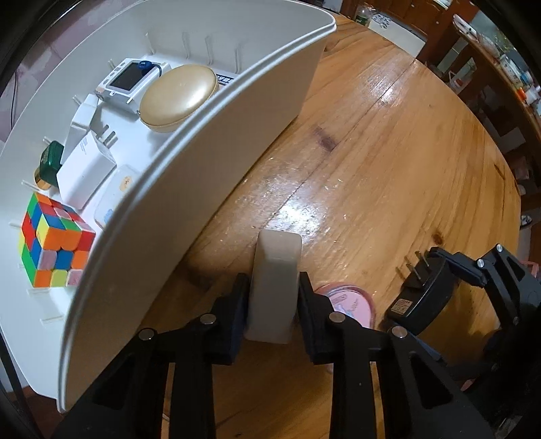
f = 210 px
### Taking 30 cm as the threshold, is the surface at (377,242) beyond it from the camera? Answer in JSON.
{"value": false}

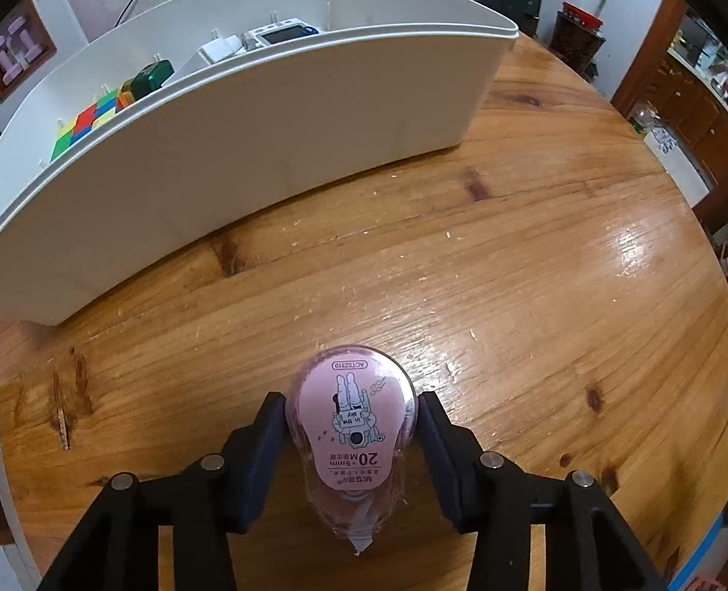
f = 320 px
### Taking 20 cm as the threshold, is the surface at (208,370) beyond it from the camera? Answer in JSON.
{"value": false}

